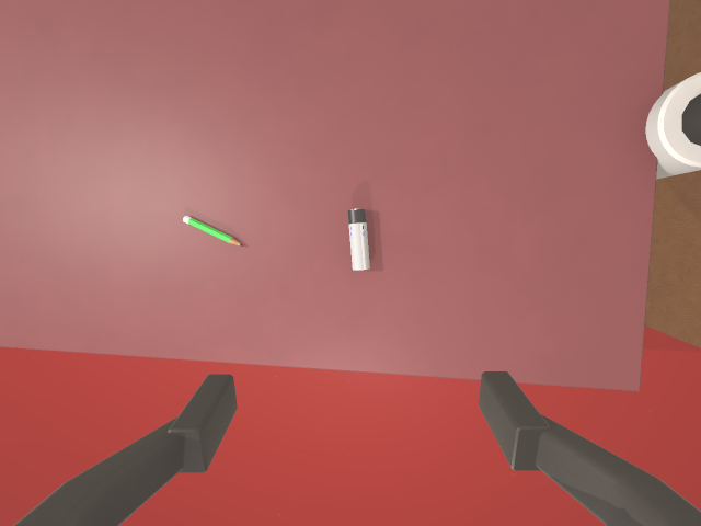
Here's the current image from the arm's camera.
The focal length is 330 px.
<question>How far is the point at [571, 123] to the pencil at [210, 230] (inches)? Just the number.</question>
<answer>17</answer>
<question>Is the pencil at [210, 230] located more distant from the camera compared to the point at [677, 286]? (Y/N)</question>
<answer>N</answer>
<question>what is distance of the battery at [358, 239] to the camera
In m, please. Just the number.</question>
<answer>0.38</answer>
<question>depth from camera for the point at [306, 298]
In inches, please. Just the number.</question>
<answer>17</answer>
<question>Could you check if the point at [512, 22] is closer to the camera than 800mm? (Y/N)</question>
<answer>Y</answer>
